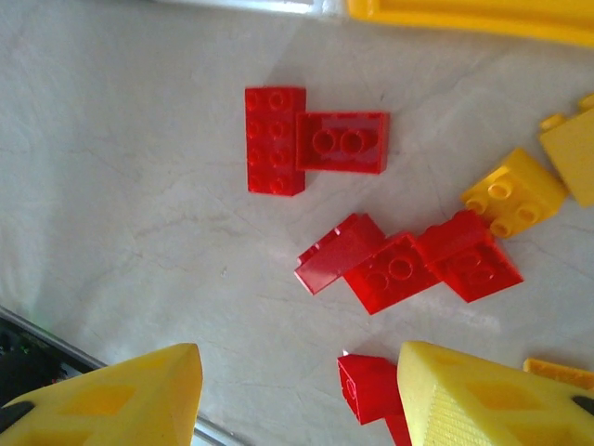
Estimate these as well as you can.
**Question:** Which lies at a shorter distance from the camera: point 67,383 or the red lego at 371,385? Use a full sentence.
**Answer:** Comparing point 67,383 with the red lego at 371,385, the nearer to the camera is point 67,383.

**Question:** Tell me: point 271,233 or point 389,127, which is nearer the camera? Use a full sentence.
**Answer:** Out of point 271,233 and point 389,127, closest to the camera is point 389,127.

**Question:** Compute the depth of point 576,365 in camera coordinates. Answer in centimetres. Use a full sentence.
**Answer:** Point 576,365 sits 19.6 centimeters from the camera.

